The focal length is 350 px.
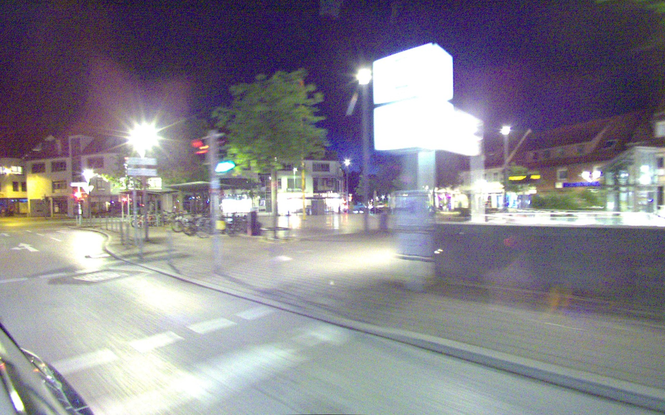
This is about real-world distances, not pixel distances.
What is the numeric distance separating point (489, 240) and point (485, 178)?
5044 cm

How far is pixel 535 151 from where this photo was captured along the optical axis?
1734 inches

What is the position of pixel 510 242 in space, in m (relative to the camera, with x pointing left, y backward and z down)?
(-2.92, -5.51, 0.56)

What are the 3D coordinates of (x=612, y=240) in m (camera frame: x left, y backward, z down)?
(-3.84, -4.66, 0.45)

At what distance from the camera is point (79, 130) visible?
64030 millimetres

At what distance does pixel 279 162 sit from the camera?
480 inches

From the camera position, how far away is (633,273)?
4558 millimetres

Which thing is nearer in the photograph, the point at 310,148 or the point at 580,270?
the point at 580,270

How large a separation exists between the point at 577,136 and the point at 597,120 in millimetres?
2963

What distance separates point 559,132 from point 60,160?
77.0m

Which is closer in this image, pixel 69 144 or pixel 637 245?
pixel 637 245

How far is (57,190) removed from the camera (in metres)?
60.4

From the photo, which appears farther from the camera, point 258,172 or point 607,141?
point 607,141

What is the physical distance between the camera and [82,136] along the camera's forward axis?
57.3 metres

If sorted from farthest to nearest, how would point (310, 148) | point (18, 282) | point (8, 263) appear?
point (310, 148)
point (8, 263)
point (18, 282)

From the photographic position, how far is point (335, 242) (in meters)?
13.7

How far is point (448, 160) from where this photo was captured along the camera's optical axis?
45147 mm

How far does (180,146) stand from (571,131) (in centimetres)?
4483

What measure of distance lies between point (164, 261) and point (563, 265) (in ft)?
30.6

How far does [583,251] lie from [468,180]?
2098 inches

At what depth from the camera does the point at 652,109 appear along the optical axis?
113 ft

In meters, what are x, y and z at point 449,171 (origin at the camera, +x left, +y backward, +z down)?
(-17.21, -48.69, -4.86)

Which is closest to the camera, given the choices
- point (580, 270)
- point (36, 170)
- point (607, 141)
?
point (580, 270)
